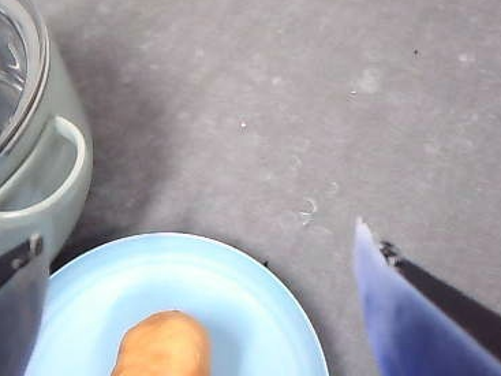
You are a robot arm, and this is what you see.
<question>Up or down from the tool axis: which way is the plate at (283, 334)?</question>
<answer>down</answer>
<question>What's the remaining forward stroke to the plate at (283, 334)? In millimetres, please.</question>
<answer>~196 millimetres</answer>
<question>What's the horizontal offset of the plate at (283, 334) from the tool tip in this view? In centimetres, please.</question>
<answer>4.9 centimetres to the right</answer>
